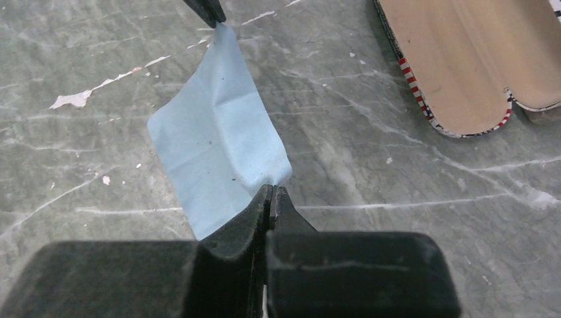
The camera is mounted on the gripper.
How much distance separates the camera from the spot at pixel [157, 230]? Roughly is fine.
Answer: Roughly 0.22 metres.
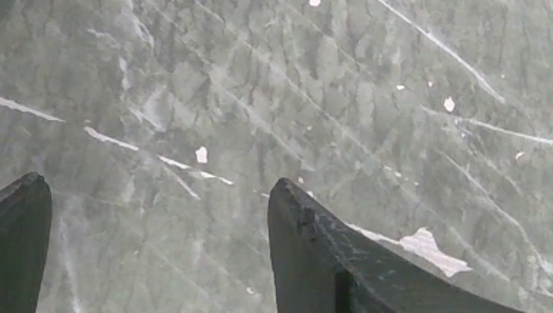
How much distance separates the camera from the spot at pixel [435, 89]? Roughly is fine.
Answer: Roughly 0.36 metres.
